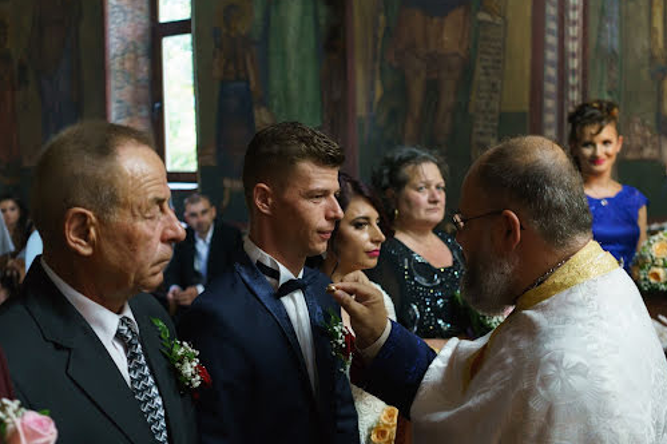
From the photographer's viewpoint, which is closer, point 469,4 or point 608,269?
point 608,269

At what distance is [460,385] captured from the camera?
270cm

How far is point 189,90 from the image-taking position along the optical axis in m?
12.7

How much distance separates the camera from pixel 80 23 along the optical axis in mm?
12890

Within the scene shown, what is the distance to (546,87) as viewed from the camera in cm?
805

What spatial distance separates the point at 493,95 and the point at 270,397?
21.1 ft

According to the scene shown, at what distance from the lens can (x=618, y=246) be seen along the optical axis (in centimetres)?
582

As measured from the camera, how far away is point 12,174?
45.3 ft

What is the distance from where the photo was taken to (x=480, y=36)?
8333mm

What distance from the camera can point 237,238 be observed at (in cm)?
780

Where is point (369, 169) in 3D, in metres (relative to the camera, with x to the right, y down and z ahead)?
(0.43, -0.64, 9.33)

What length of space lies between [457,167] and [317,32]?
2.69 m

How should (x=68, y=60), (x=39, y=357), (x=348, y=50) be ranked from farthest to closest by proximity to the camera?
(x=68, y=60), (x=348, y=50), (x=39, y=357)

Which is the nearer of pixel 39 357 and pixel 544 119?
pixel 39 357

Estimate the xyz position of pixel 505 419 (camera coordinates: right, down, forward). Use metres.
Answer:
(0.50, 0.58, 2.28)

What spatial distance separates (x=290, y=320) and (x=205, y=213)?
19.1 feet

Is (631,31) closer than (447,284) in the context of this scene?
No

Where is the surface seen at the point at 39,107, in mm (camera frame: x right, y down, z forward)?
(-5208, -2024, 13443)

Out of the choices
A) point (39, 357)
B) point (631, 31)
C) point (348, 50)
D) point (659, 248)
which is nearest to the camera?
point (39, 357)

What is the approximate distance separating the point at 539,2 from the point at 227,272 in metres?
6.40

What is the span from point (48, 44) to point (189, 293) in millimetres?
7592

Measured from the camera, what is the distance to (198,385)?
7.25 ft

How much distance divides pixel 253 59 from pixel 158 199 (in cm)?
877
